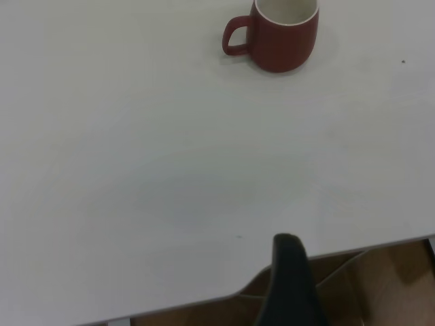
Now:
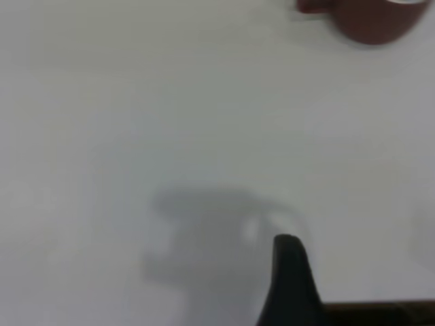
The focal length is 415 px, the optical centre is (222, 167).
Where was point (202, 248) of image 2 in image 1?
[173, 233]
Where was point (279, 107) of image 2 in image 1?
[222, 119]
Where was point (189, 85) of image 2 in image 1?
[149, 112]
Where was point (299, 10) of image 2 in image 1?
[226, 53]
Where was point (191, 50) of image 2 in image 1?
[148, 89]
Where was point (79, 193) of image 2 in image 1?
[60, 204]
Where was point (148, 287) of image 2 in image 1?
[126, 274]
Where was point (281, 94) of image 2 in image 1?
[222, 110]
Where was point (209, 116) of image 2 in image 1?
[167, 132]
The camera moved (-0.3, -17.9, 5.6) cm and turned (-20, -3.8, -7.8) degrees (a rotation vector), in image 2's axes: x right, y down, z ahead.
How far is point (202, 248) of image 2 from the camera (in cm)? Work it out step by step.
In image 1: (173, 233)
Lens distortion: small
With the camera's turn undone = (173, 233) rotated by (20, 3.8, 7.8) degrees = (202, 82)
Parallax in y = 82 - 248 = -166 px
Pixels from centre = 82 - 167 = -85 px
Depth = (focal length * move down - pixels from centre * move ahead) / parallax = (415 * (-17.9) - (-85) * 5.6) / (-166) = (-7428.5 - (-476)) / (-166) = -6952.5 / (-166) = 41.9 cm
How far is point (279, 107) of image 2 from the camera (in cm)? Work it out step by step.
In image 1: (222, 119)
Lens distortion: small
With the camera's turn undone = (222, 119) rotated by (20, 3.8, 7.8) degrees = (269, -38)
Parallax in y = -38 - 107 = -145 px
Pixels from centre = -38 - 167 = -205 px
Depth = (focal length * move down - pixels from centre * move ahead) / parallax = (415 * (-17.9) - (-205) * 5.6) / (-145) = (-7428.5 - (-1148)) / (-145) = -6280.5 / (-145) = 43.3 cm
